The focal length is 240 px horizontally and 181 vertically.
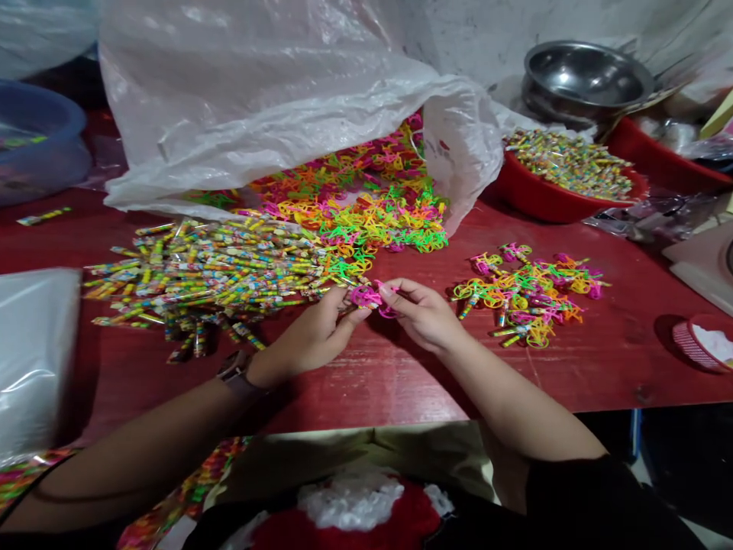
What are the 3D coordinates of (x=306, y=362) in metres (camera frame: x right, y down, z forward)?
(-0.060, 0.118, 0.253)

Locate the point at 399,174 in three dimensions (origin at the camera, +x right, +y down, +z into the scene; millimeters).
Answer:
(85, -327, 582)

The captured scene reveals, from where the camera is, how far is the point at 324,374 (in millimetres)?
331

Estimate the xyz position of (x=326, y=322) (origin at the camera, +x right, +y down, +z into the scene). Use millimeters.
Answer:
(-41, 66, 259)

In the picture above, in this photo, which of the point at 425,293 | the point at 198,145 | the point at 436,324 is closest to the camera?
the point at 436,324

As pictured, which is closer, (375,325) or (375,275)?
(375,325)

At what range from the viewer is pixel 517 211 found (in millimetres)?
574

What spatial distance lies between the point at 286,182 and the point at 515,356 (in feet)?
1.842

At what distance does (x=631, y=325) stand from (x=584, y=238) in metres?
0.292

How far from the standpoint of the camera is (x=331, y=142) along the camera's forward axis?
0.947 feet

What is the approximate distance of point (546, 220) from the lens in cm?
56.3

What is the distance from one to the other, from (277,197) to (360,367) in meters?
0.413

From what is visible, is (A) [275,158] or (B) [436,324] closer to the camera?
(B) [436,324]

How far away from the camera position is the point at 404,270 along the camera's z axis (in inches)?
17.41

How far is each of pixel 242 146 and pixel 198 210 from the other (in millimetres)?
169

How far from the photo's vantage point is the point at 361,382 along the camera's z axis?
1.072 feet

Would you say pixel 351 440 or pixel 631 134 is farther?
pixel 631 134

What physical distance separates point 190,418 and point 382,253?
0.373 meters

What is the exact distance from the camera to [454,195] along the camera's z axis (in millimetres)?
495

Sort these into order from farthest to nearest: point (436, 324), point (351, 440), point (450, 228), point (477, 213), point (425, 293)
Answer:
point (477, 213) → point (450, 228) → point (351, 440) → point (425, 293) → point (436, 324)

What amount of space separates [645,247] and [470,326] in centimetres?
60.6

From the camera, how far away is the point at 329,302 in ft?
0.886

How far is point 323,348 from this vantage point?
25.6 centimetres
